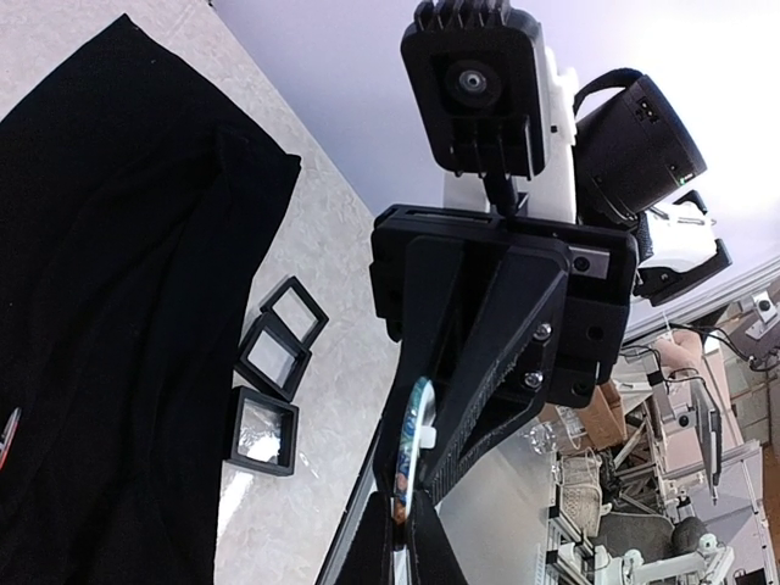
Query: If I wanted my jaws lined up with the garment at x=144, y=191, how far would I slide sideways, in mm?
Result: Looks like 239mm to the left.
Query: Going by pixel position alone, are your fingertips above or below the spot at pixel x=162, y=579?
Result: In the shot, the fingertips are above the spot at pixel x=162, y=579.
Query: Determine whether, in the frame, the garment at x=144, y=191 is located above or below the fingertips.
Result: In the frame, the garment at x=144, y=191 is above the fingertips.
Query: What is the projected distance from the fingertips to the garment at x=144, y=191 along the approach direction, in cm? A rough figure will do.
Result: 31cm ahead.
